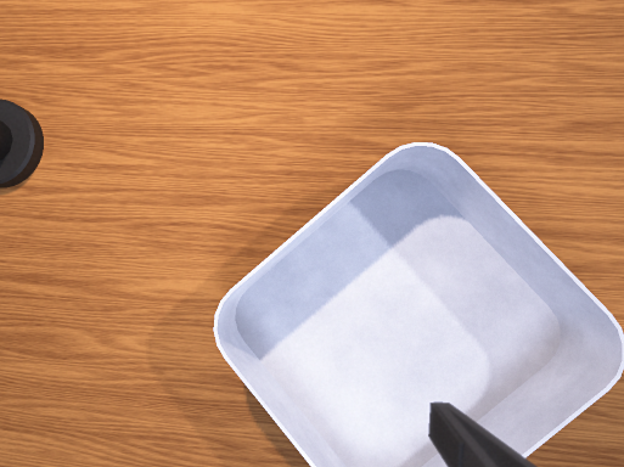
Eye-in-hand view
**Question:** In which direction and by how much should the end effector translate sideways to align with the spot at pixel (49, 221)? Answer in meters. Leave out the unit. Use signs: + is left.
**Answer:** 0.201

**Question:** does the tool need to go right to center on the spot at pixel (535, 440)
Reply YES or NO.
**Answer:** YES

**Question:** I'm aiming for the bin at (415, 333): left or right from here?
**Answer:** right

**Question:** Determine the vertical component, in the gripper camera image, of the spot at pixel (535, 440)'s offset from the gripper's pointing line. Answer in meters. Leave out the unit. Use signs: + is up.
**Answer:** -0.136

